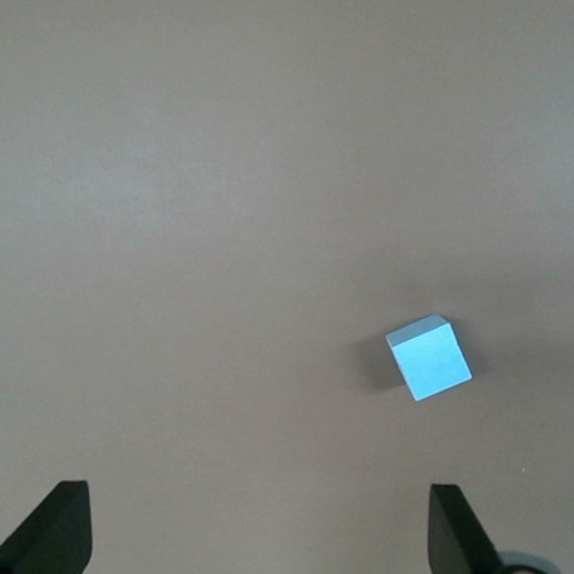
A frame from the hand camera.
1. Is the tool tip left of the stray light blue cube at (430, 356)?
Yes.
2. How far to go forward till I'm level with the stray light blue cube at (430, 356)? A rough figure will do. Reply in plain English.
To be level with the stray light blue cube at (430, 356), the gripper must still advance 39cm.
